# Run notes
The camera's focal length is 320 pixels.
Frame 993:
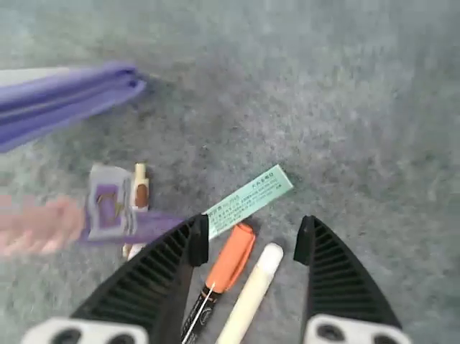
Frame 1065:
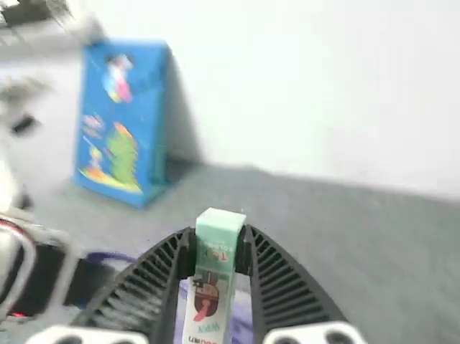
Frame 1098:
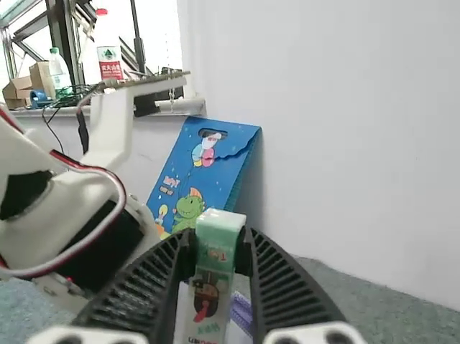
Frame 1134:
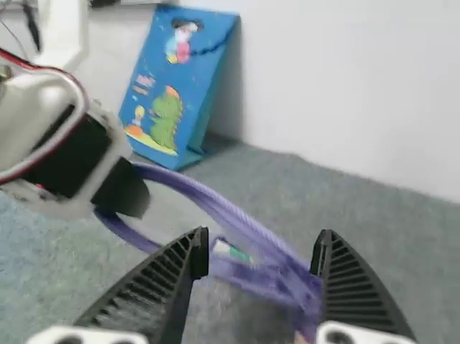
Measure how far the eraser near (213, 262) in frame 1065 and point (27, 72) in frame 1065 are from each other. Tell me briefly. About 81.8 cm, straight-line.
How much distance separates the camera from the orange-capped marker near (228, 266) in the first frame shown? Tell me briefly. Around 18.6 cm.
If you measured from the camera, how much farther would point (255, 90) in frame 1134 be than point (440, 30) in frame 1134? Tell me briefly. Depth difference is 18.9 cm.
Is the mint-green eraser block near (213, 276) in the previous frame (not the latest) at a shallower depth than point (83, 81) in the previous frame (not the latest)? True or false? True.
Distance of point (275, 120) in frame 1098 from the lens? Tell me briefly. 54.0 cm, roughly.
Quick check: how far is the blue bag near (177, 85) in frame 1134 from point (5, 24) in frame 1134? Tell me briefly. Straight line: 90.1 cm.
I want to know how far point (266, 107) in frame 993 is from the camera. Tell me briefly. Estimated at 20.9 cm.
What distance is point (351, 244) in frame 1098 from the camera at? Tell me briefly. About 48.8 cm.
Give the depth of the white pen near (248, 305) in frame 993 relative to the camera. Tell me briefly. It's 18.2 cm away.
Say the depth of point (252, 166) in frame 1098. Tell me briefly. It's 58.9 cm away.
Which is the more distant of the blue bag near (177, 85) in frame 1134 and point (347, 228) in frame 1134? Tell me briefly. The blue bag near (177, 85) in frame 1134, by depth.
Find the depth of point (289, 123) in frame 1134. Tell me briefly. About 53.1 cm from the camera.
